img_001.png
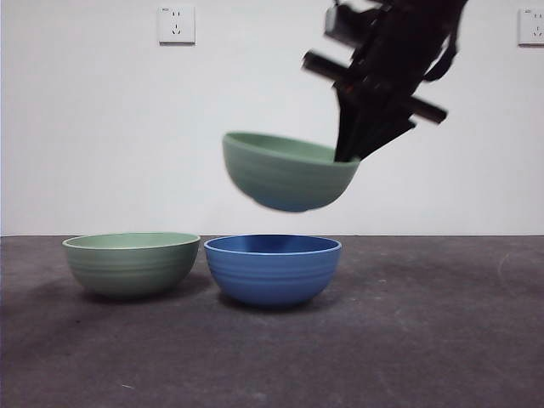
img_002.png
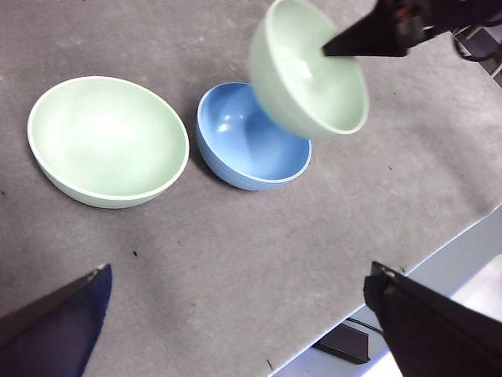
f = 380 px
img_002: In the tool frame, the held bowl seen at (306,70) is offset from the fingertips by 7.3cm to the right, 5.8cm up and 33.6cm forward.
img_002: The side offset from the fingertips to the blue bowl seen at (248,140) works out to 0.9cm to the right.
